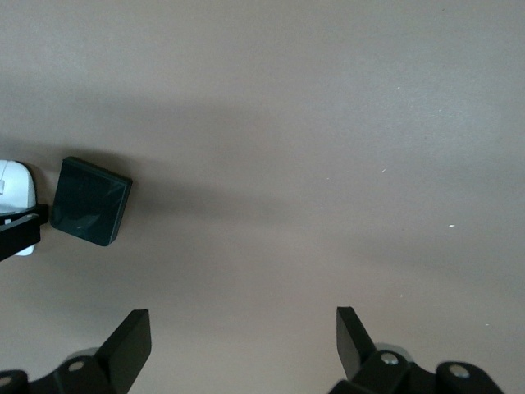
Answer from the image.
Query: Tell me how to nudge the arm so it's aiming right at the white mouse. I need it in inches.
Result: left 10 inches, then up 2 inches
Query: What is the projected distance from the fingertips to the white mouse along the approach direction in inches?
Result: 8 inches
